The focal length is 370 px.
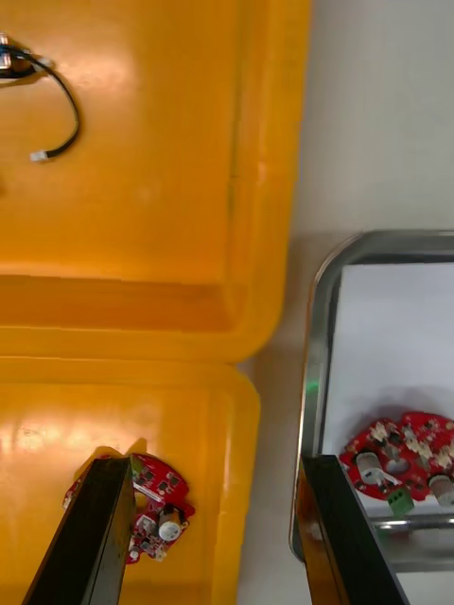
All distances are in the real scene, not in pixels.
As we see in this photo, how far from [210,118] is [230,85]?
2.0cm

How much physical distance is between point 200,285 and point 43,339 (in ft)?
0.318

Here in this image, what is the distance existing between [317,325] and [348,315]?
0.040 m

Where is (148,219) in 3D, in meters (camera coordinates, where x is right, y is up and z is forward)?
(-0.042, 0.044, 0.221)

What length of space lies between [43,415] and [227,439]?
0.142 m

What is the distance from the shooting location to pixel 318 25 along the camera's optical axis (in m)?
0.196

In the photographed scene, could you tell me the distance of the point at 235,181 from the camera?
0.706 feet

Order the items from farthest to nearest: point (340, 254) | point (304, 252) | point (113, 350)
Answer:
point (304, 252) > point (340, 254) > point (113, 350)

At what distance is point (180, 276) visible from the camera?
0.232 meters

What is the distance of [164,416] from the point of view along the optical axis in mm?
261

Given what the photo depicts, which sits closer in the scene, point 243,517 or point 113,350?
point 113,350

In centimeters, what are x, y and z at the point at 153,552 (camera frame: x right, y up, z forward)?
(-4.9, -19.7, 28.0)

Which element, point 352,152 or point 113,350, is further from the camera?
point 352,152

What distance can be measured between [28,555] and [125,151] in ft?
1.039

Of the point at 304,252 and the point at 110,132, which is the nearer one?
the point at 110,132

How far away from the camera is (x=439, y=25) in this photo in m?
0.198

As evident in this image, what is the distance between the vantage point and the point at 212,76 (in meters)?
0.199

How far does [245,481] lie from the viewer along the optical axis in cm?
20.1

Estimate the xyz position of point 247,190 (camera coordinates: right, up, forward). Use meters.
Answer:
(0.014, 0.049, 0.178)

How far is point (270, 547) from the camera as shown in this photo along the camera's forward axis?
0.998 ft

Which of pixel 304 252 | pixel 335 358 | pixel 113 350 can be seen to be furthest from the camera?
pixel 335 358

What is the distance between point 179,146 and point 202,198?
32 millimetres

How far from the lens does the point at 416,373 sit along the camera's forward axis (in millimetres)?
259
